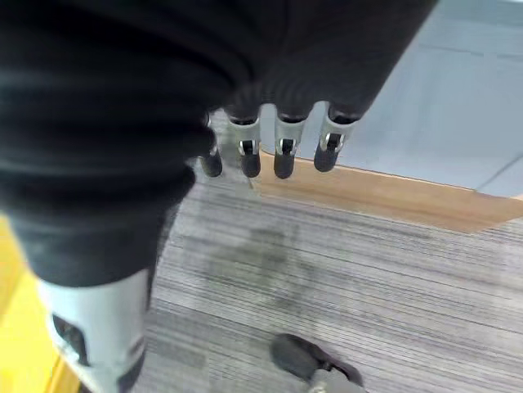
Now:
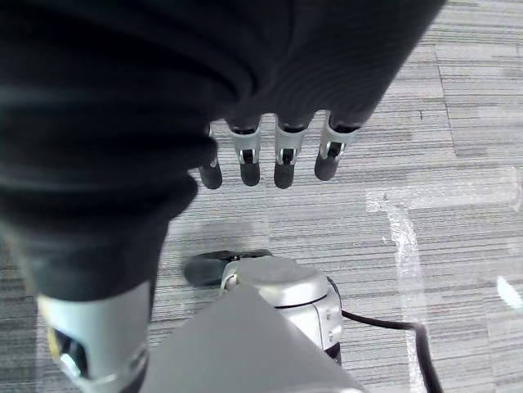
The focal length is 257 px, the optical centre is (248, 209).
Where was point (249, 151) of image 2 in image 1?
moved
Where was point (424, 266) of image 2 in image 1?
out of view
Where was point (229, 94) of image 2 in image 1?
on the gripper
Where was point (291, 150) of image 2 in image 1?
moved
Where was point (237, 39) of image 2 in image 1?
on the gripper
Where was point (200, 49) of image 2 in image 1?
on the gripper
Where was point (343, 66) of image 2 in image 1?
on the gripper
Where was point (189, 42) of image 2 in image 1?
on the gripper
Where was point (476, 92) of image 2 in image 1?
out of view
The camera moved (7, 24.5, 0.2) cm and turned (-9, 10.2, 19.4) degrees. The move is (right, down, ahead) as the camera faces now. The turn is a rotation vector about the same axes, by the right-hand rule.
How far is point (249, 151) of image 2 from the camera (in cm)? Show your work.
Match in image 1: it moved, so can't triangulate
Depth by eye ≈ 18.1 cm
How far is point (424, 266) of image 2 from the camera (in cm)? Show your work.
Match in image 1: out of view, so can't triangulate
Depth by eye ≈ 56.4 cm
